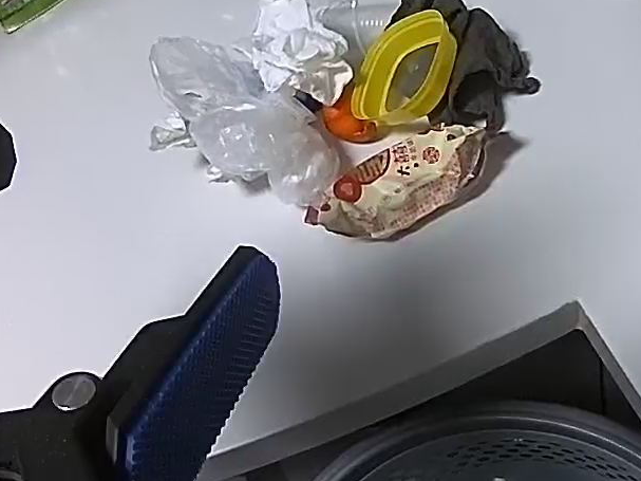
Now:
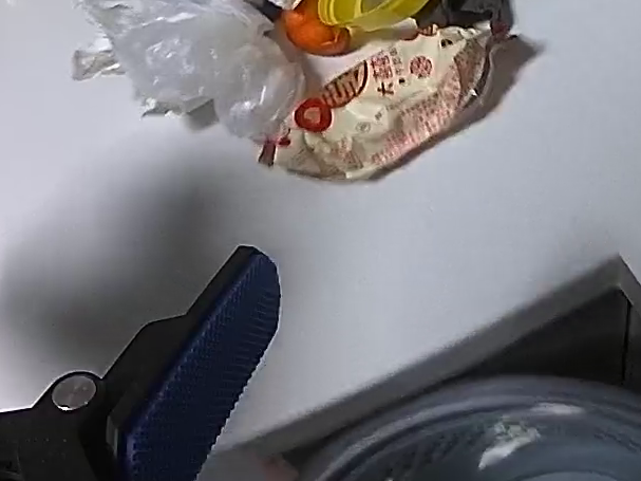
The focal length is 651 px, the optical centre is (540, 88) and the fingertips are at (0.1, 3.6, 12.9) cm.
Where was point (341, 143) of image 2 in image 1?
[368, 210]
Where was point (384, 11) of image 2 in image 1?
[404, 110]
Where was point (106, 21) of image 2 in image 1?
[181, 106]
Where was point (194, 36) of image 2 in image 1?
[257, 123]
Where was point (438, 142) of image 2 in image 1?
[442, 213]
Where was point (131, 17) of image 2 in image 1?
[202, 103]
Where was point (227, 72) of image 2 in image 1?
[281, 152]
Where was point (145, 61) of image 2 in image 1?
[217, 141]
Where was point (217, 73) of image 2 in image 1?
[274, 152]
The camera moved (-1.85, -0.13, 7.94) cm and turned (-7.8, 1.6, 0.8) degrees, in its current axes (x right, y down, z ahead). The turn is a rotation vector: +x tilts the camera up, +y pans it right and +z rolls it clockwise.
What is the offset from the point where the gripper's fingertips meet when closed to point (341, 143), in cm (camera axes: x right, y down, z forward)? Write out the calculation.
Match in image 1: (368, 210)
Lens distortion: too large to triangulate
Estimated depth ≈ 25.5 cm
Right of the camera ≈ -8.1 cm
Down from the camera ≈ 2.2 cm
Offset = (right, down, depth) − fingertips = (-8.1, 2.2, 25.5) − (0.1, 3.6, 12.9) = (-8.2, -1.4, 12.6) cm
Would the fingertips close on that exact spot? no
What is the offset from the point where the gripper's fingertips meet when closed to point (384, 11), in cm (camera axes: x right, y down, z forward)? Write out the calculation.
Match in image 1: (404, 110)
Lens distortion: too large to triangulate
Estimated depth ≈ 27.7 cm
Right of the camera ≈ -6.8 cm
Down from the camera ≈ -3.4 cm
Offset = (right, down, depth) − fingertips = (-6.8, -3.4, 27.7) − (0.1, 3.6, 12.9) = (-6.9, -7.0, 14.8) cm
Would the fingertips close on that exact spot? no
